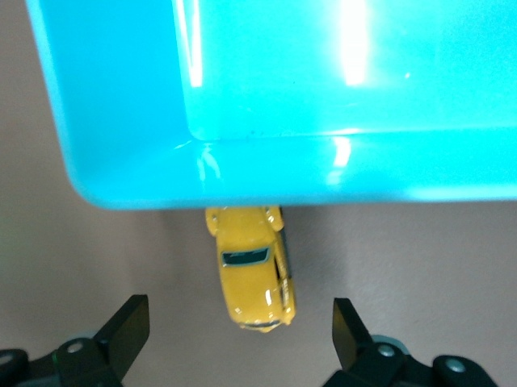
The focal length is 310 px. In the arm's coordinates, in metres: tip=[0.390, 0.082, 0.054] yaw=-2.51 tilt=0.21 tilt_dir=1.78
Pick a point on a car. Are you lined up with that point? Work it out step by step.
Car: at (251, 273)
Where the gripper would land: (247, 286)
Gap right in the image ≈ 0.001 m
Gap up in the image ≈ 0.009 m
Image right, in the arm's axes = (cos(yaw), sin(yaw)) = (cos(-2.51), sin(-2.51)) = (-0.807, -0.590)
Image up, in the arm's axes = (-sin(yaw), cos(yaw)) = (0.590, -0.807)
Move = gap right × image right + gap up × image up = 0.001 × (-0.807, -0.590) + 0.009 × (0.590, -0.807) = (0.005, -0.008) m
Goal = tip + move = (0.390, 0.082) + (0.005, -0.008) = (0.395, 0.074) m
Distance to move = √(0.005² + (-0.008)²) = 0.009 m
Lined up (within 0.02 m)? 0.009 < 0.02, so yes
